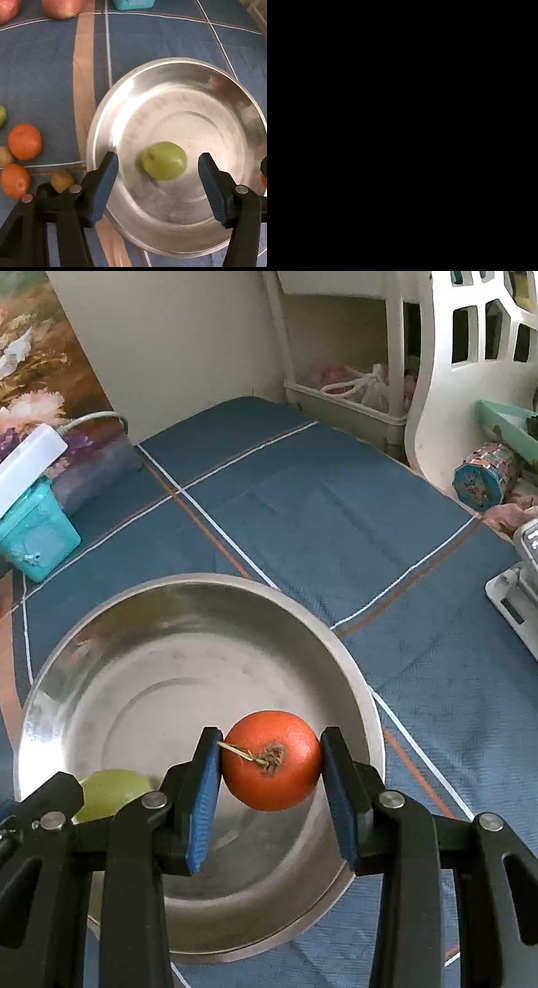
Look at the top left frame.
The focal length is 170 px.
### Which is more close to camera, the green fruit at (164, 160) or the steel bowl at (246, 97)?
green fruit

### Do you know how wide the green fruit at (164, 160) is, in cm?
4.7

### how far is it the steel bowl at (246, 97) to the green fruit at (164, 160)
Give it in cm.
15.1

